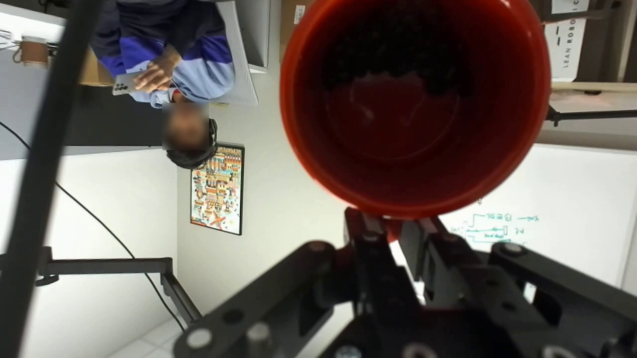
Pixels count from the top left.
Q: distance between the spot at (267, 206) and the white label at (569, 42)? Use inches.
68.0 inches
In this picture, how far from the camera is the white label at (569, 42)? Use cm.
126.6 centimetres
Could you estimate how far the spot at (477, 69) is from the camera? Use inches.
6.3 inches
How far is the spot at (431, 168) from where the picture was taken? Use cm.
16.9 centimetres
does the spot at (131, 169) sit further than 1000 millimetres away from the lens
yes
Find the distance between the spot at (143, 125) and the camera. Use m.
2.264 metres
